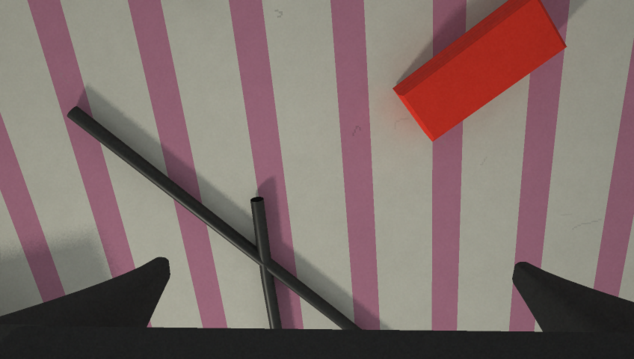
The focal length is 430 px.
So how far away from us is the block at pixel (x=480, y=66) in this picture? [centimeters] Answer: 15.6 cm.
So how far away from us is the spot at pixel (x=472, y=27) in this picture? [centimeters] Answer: 16.7 cm.
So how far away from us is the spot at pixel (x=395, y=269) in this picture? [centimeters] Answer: 20.8 cm.
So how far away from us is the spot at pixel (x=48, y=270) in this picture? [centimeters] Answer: 21.1 cm.
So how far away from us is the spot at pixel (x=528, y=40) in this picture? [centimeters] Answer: 15.3 cm.
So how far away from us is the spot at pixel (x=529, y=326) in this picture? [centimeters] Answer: 21.9 cm.
